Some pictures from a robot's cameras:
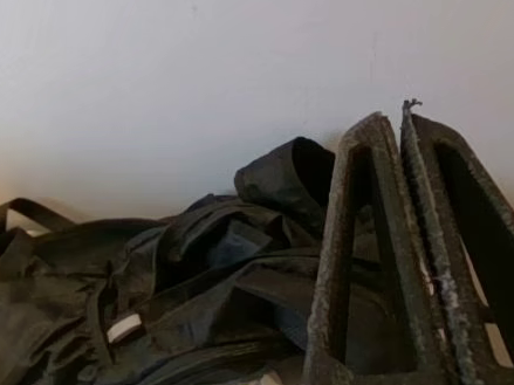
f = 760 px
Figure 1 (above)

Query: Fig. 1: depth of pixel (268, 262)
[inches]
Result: 24.4
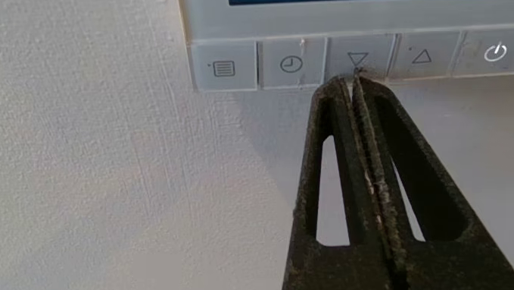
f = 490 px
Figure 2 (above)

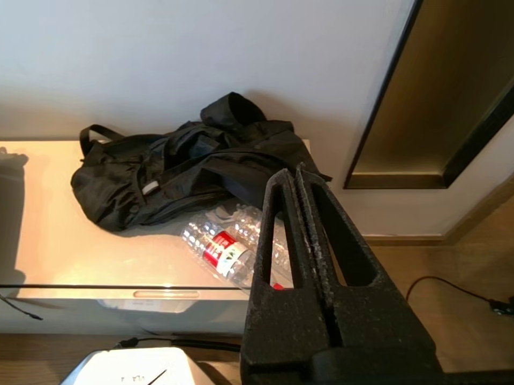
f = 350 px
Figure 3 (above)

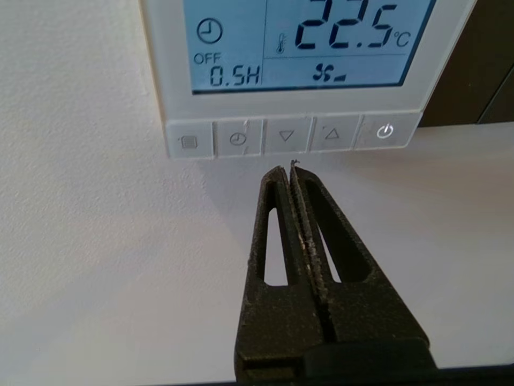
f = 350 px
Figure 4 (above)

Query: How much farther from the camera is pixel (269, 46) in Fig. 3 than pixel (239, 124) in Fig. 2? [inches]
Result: 16.7
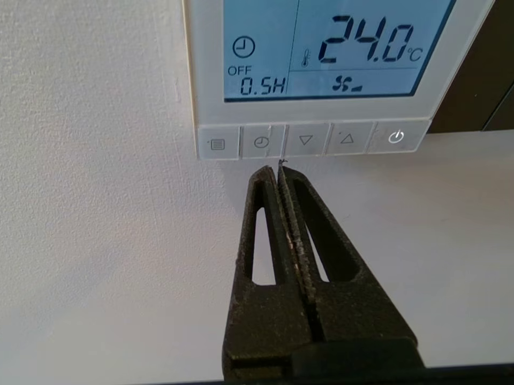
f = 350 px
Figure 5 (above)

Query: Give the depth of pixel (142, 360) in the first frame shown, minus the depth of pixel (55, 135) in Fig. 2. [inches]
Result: 19.1
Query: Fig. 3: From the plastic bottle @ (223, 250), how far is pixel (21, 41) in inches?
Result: 19.5
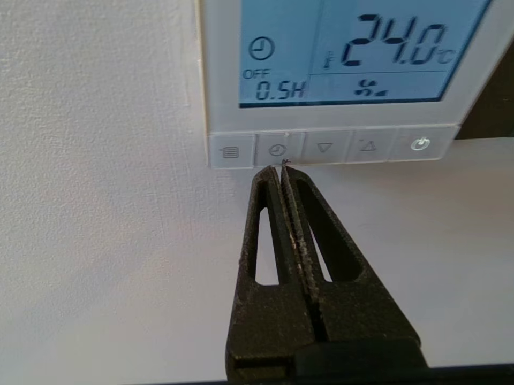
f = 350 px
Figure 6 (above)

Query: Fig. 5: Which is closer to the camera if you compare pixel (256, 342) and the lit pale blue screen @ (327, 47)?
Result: pixel (256, 342)
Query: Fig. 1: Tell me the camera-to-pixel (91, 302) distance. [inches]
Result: 26.7
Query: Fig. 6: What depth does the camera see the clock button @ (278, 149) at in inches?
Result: 4.4
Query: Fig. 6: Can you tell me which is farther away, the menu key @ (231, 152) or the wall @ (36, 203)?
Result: wall
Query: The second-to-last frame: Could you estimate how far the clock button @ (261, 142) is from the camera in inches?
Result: 4.6
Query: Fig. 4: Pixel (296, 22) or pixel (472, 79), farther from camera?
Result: pixel (472, 79)
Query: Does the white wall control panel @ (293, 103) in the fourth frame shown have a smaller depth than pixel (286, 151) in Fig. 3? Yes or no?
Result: Yes.
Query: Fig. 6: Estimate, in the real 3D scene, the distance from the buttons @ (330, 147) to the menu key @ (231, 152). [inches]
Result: 1.3
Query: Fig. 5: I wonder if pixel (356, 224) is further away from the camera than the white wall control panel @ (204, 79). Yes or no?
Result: Yes.
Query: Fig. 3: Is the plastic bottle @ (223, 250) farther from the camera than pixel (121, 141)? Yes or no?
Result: No.
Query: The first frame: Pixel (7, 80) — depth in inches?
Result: 28.1
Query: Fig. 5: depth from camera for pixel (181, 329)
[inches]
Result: 10.1
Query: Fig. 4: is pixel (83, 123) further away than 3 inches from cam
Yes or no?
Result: Yes.
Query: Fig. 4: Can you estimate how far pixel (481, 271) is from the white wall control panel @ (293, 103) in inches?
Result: 8.6
